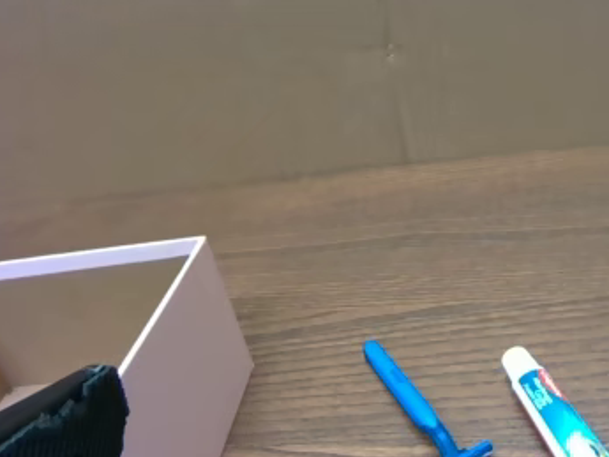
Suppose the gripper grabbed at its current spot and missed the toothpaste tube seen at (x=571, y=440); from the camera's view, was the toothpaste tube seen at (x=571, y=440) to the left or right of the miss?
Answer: Right.
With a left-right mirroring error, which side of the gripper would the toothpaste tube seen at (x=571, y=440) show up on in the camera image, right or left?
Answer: Left.
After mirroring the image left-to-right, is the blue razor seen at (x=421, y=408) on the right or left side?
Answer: Left.
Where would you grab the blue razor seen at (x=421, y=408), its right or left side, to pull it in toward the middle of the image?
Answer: Left.
